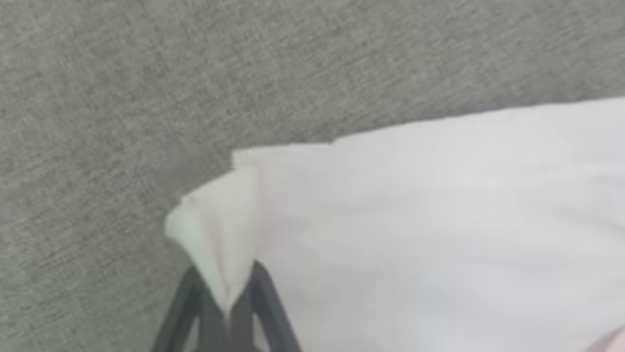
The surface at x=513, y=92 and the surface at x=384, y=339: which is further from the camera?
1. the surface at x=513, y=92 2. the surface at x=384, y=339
1. the surface at x=513, y=92

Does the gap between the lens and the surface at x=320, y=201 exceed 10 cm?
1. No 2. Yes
2. Yes

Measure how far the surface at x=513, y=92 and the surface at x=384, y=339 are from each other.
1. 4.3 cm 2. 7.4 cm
2. 7.4 cm

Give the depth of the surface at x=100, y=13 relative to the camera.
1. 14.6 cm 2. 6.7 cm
1. 14.6 cm

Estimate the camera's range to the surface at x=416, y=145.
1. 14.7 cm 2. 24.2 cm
1. 14.7 cm

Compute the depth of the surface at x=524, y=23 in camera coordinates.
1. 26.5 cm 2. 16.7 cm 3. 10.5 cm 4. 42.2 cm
2. 16.7 cm

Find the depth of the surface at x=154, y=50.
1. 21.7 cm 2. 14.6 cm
2. 14.6 cm

